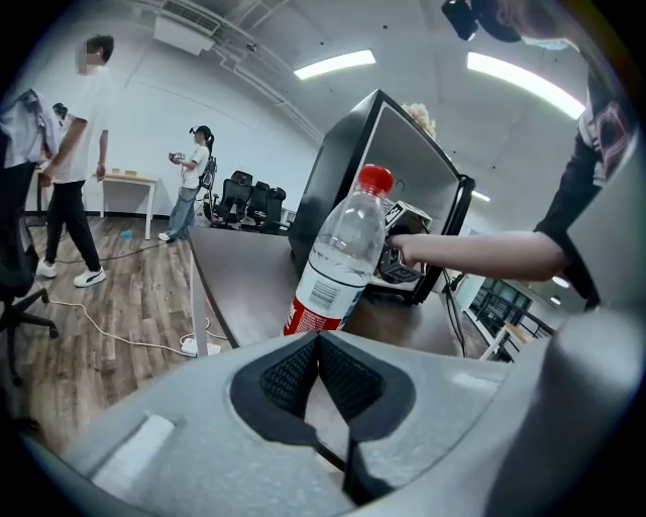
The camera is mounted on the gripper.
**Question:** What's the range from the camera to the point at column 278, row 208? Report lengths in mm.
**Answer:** The camera is 2262 millimeters from the point at column 278, row 208.

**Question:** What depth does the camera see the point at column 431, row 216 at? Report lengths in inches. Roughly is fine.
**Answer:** 18 inches.

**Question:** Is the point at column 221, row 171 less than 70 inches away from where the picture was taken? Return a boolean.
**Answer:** false

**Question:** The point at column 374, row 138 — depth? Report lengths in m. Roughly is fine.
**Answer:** About 0.36 meters from the camera.

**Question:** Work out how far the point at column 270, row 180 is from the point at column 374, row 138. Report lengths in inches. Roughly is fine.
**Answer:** Roughly 127 inches.

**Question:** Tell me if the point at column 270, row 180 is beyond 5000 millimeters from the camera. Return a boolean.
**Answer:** false

